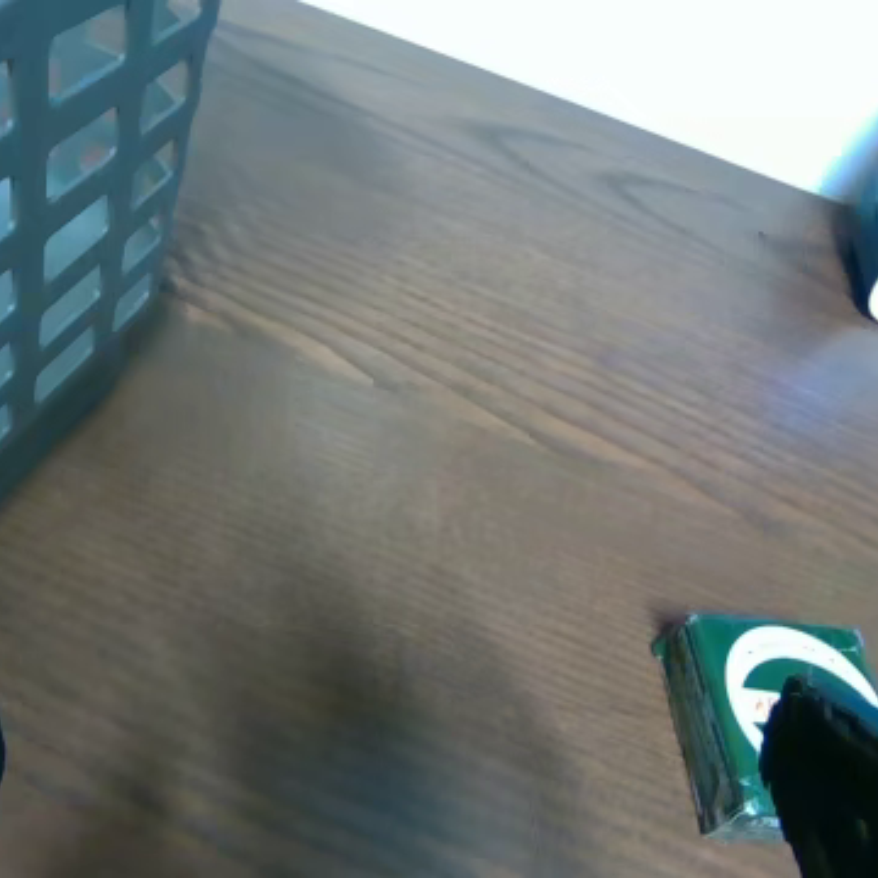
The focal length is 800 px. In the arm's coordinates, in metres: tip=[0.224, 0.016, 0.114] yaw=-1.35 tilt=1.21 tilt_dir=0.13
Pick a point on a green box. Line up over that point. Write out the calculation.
Green box: pixel (732, 657)
Spot straight below the gripper: below the image
Offset right in the image ≈ 0.142 m
Offset up in the image ≈ 0.079 m
Image right, in the arm's axes = (cos(yaw), sin(yaw)) = (cos(-1.35), sin(-1.35)) = (0.219, -0.976)
Image up, in the arm's axes = (-sin(yaw), cos(yaw)) = (0.976, 0.219)
Move = offset right * image right + offset up * image up = 0.142 * (0.219, -0.976) + 0.079 * (0.976, 0.219) = (0.108, -0.121) m
Goal = tip + move = (0.224, 0.016) + (0.108, -0.121) = (0.332, -0.105) m
Length of the move = sqrt(0.108^2 + (-0.121)^2) = 0.162 m
Lined up already (within 0.02 m)? 0.162 >= 0.02, so no
